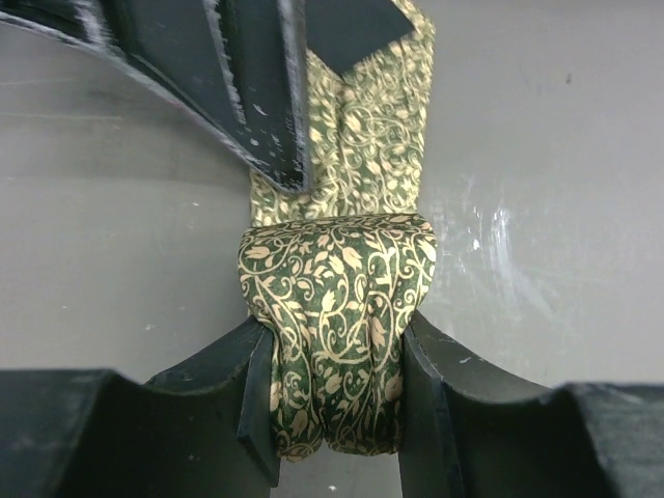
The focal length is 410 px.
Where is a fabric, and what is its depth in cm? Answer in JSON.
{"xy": [337, 285], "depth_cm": 10.4}
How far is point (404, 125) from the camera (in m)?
0.182
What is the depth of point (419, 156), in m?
0.179
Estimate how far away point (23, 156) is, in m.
0.180
